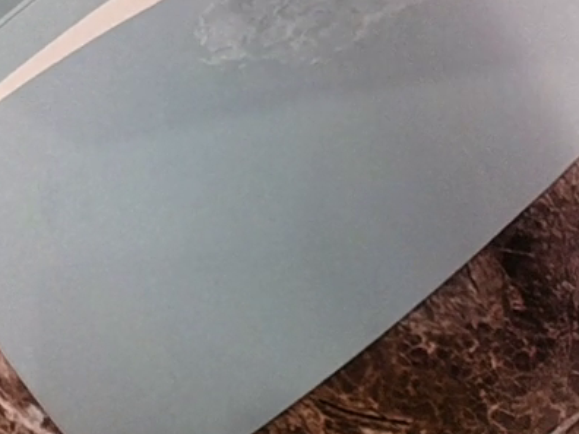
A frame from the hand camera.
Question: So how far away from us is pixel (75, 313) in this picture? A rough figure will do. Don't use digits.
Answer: Four inches

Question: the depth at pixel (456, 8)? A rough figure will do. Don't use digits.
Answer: Four inches

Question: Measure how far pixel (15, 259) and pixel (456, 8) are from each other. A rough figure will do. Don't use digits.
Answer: Five inches

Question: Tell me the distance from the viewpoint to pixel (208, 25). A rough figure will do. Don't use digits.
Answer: Four inches

